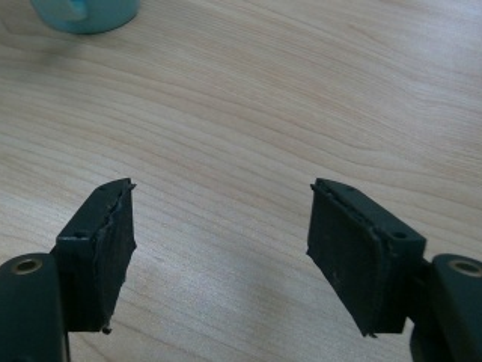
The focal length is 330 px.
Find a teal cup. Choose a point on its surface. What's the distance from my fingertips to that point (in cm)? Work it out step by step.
Where the fingertips would meet: pixel (219, 199), depth ≈ 11.2 cm
Teal cup: pixel (77, 17), depth ≈ 17.8 cm
Ahead = object depth - fingertip depth = 17.8 - 11.2 = 6.6 cm
Right of the fingertips ≈ -7.2 cm
Down from the fingertips ≈ -9.6 cm
Straight-line distance = √(ahead² + right² + down²) = √(6.6² + (-7.2)² + (-9.6)²) = 13.7 cm
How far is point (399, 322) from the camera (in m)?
0.070
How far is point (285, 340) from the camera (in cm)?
11.8
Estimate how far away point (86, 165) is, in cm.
15.3
